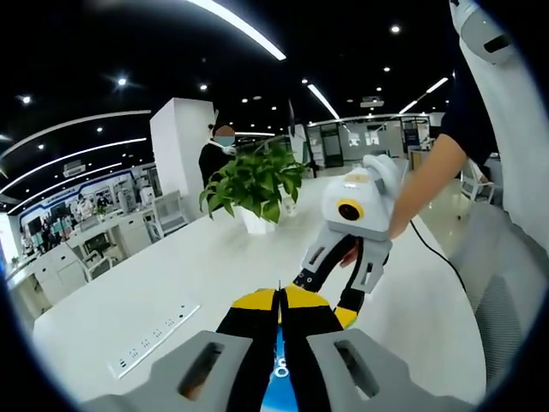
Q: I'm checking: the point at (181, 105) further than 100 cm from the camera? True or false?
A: true
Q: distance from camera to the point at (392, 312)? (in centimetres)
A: 23.4
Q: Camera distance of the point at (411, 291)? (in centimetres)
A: 25.8
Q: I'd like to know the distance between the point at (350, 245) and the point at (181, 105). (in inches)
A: 141.2
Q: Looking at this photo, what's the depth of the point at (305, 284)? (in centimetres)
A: 19.3
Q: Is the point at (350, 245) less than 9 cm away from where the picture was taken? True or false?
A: false
